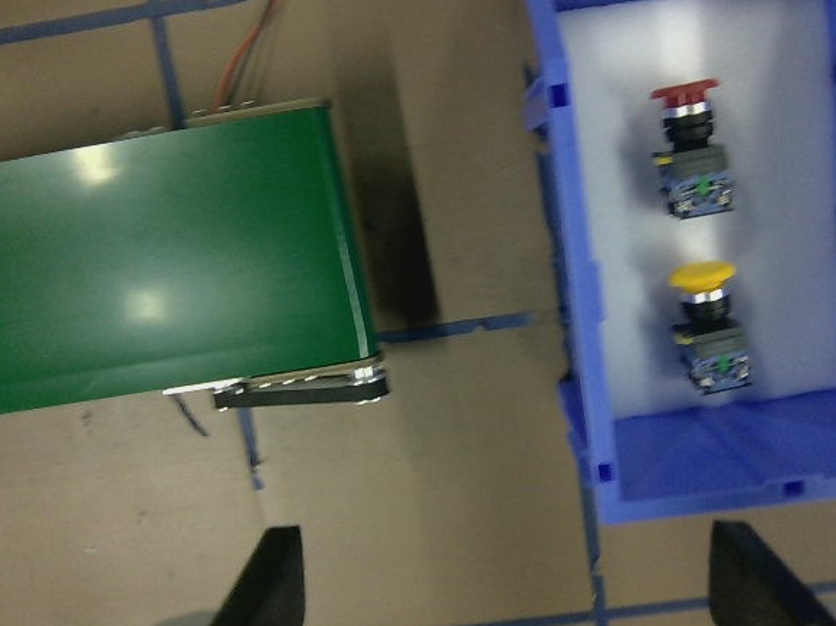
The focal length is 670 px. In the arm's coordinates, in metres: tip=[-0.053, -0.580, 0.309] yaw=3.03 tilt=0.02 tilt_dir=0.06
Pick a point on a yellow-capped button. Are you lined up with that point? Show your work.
Yellow-capped button: pixel (701, 277)
Spot straight below the gripper: (479, 329)
Offset right in the image ≈ 0.132 m
Offset up in the image ≈ 0.039 m
Image right, in the arm's axes = (cos(yaw), sin(yaw)) = (cos(3.03), sin(3.03)) = (-0.994, 0.111)
Image up, in the arm's axes = (-sin(yaw), cos(yaw)) = (-0.111, -0.994)
Move = offset right × image right + offset up × image up = 0.132 × (-0.994, 0.111) + 0.039 × (-0.111, -0.994) = (-0.136, -0.024) m
New position = tip + move = (-0.053, -0.580) + (-0.136, -0.024) = (-0.189, -0.604) m
Length of the move = √((-0.136)² + (-0.024)²) = 0.138 m
Lined up (within 0.02 m)? 0.138 ≥ 0.02, so no
